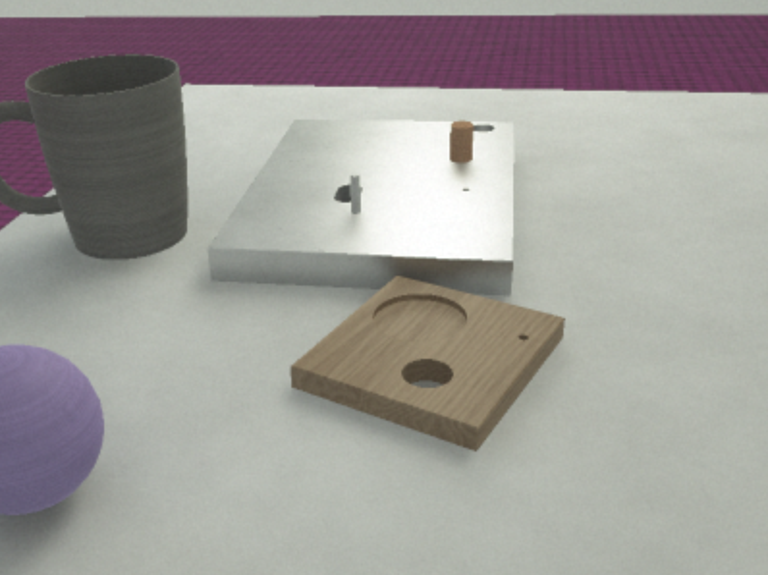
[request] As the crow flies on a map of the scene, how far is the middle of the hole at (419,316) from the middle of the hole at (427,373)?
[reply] 4.3 centimeters
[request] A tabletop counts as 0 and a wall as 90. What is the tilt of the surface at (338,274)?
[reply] 90°
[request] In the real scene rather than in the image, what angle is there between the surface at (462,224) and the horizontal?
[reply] 0°
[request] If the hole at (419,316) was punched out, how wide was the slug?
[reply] 4.1 centimeters
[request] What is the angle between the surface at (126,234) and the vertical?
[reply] 7°
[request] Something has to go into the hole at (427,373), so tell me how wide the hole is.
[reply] 2.0 centimeters
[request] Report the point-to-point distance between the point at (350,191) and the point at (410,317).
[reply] 13.2 centimeters
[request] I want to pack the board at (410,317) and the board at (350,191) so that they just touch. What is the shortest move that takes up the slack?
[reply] 0.4 centimeters
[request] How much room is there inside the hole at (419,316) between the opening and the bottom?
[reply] 0.3 centimeters
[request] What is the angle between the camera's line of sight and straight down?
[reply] 61°
